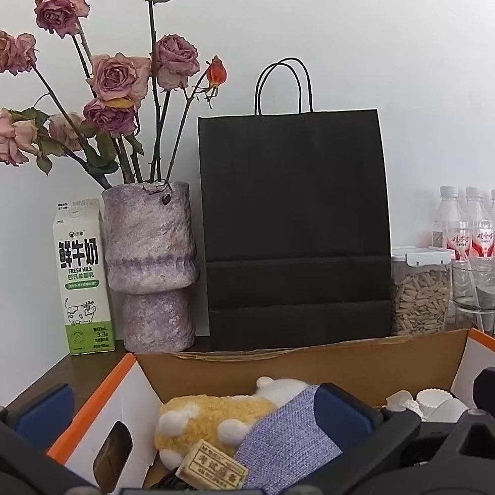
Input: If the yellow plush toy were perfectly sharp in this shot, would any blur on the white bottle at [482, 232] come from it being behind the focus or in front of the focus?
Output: behind the focus
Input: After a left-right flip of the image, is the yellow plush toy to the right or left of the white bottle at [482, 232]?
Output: right
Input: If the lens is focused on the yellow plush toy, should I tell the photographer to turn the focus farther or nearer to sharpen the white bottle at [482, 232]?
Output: farther
